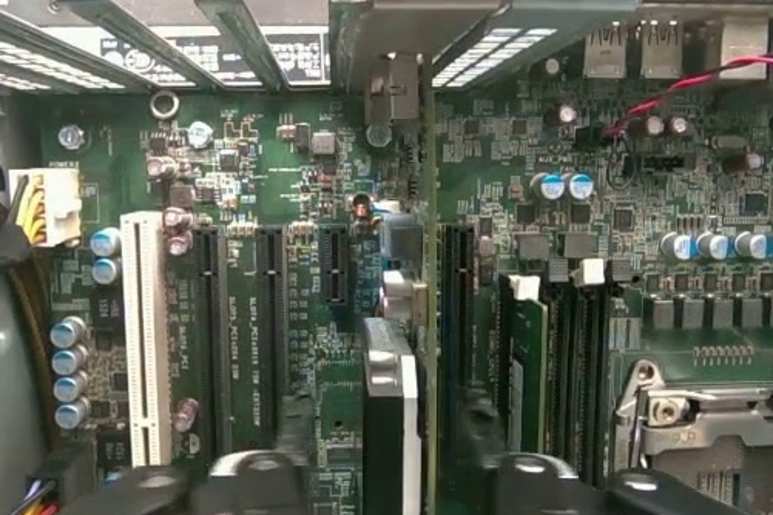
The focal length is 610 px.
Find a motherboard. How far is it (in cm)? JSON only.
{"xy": [604, 235], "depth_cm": 20.6}
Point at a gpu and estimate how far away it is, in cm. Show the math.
Location: (389, 452)
Endpoints: (363, 449), (420, 449)
Size in pixels = 420 − 363 = 57 px
Actual size ≈ 1.3 cm
Depth = focal length × actual size / size in pixels = 610 × 1.3 / 57 = 13.9 cm
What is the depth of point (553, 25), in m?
0.103
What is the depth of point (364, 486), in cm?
13.8
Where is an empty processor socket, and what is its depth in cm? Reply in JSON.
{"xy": [727, 420], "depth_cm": 20.8}
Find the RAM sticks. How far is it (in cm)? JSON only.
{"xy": [528, 358], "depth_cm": 18.5}
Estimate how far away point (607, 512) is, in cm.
9.7
